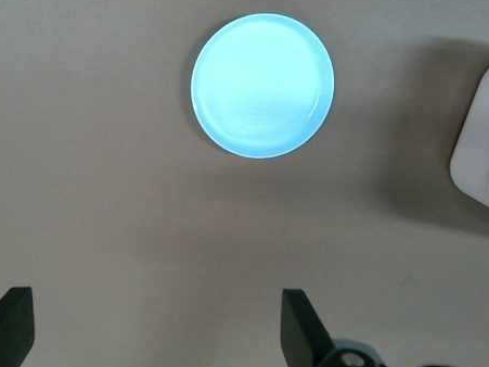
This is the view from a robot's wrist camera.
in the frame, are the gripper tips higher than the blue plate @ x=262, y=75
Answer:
No.
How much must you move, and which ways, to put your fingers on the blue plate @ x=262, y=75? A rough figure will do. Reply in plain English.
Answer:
Reaching the blue plate means the fingers travel 0.11 meters to the right, 0.13 meters up and 0.40 meters forward.
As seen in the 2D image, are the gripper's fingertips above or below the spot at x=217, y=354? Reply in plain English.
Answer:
The gripper's fingertips appear above the spot at x=217, y=354 in the 2D image.
